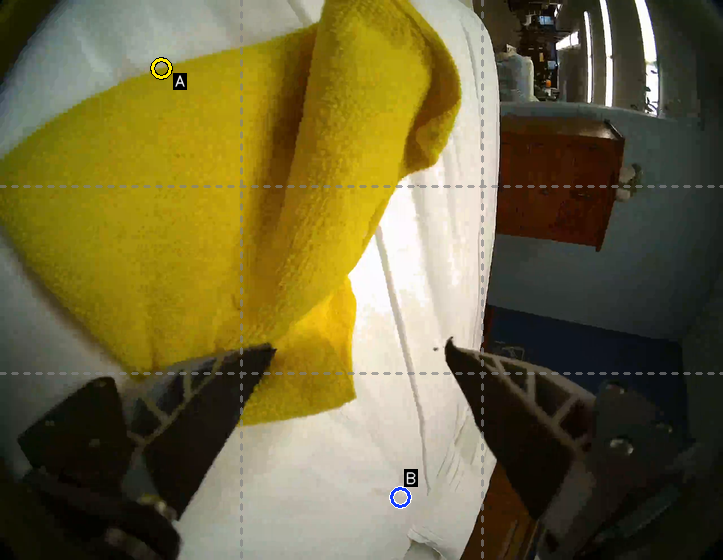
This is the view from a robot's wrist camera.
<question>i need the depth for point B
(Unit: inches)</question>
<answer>16.7</answer>
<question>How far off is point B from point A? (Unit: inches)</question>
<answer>23.3</answer>
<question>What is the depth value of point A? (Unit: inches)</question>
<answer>3.1</answer>
